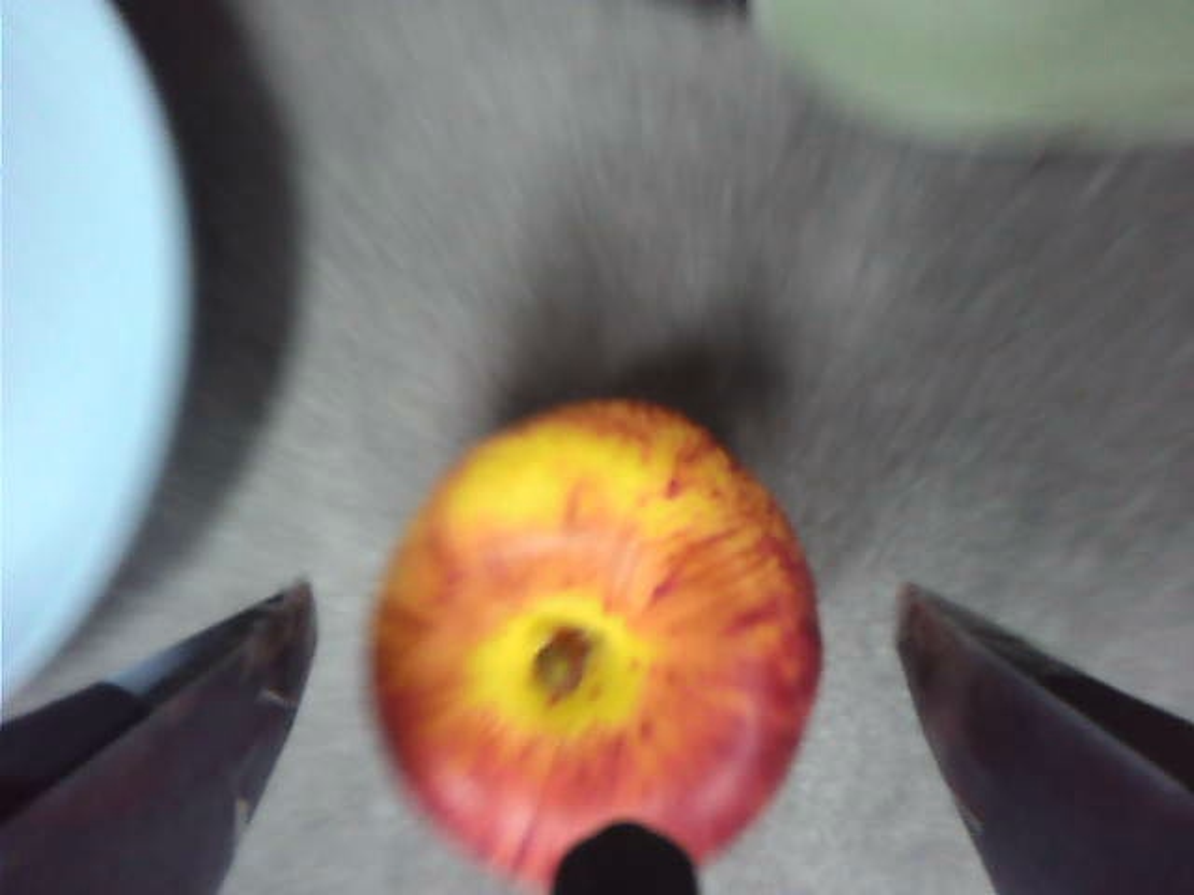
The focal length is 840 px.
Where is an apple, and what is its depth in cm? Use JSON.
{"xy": [599, 642], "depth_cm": 11.8}
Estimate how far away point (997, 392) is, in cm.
17.3
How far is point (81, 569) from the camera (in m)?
0.162
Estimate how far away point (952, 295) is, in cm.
17.2
